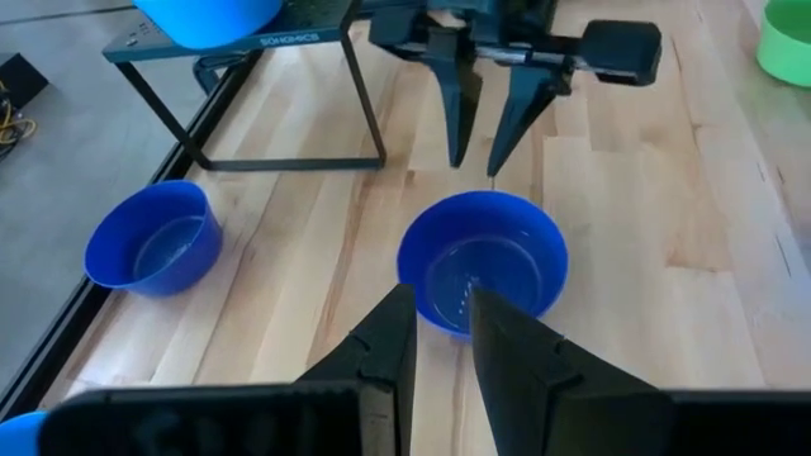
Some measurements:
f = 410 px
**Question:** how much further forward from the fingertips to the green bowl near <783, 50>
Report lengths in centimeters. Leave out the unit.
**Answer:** 30.2

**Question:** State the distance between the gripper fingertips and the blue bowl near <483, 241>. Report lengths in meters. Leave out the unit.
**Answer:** 0.243

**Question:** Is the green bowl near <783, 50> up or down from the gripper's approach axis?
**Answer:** up

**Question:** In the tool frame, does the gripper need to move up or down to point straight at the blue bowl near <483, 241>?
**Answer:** down

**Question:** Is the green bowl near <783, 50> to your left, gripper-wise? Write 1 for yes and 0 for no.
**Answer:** 0

